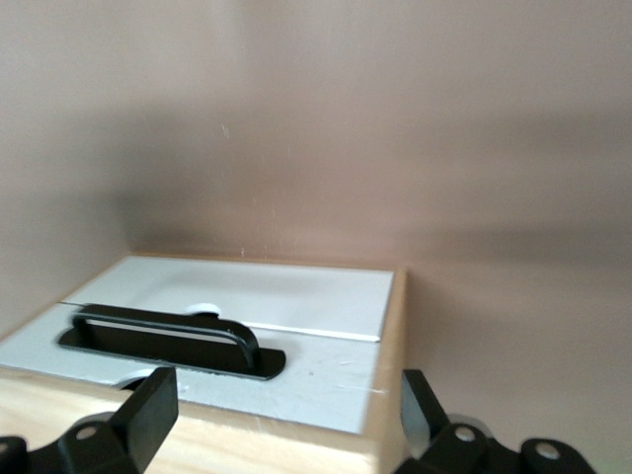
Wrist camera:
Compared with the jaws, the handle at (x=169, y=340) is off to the left.
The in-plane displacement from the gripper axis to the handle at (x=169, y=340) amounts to 105mm to the left and 35mm down.
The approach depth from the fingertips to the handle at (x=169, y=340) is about 132mm.
